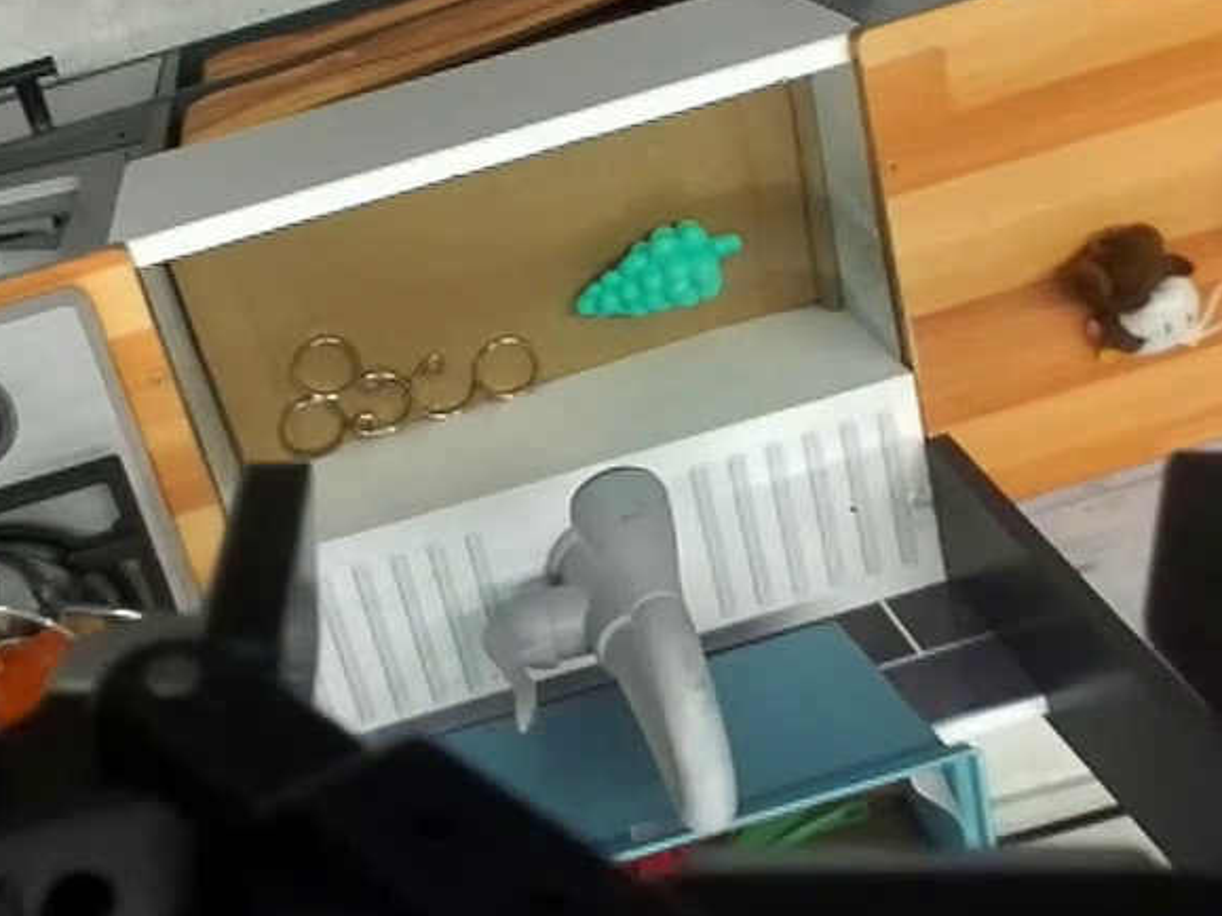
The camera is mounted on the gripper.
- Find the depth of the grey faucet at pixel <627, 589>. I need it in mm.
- 607mm
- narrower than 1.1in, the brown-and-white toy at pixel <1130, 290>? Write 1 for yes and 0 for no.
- 0
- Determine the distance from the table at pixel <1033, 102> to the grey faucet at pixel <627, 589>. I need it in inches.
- 11.1in
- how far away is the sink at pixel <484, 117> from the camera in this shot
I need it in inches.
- 29.4in
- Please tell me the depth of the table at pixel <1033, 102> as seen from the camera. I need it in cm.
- 67.5cm
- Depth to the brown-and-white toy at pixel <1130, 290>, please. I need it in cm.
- 66.6cm
